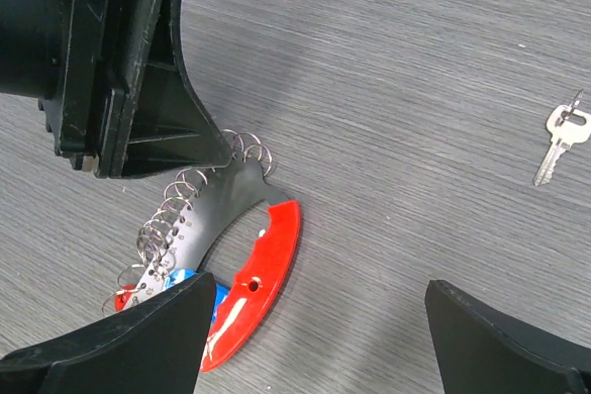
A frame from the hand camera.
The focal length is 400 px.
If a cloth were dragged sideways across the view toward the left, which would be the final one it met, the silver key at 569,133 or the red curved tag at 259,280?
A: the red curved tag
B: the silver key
A
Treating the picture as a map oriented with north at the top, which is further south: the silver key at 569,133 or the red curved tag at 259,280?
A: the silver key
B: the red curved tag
B
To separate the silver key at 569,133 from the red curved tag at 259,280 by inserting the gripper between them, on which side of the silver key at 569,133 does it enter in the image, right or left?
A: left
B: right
A
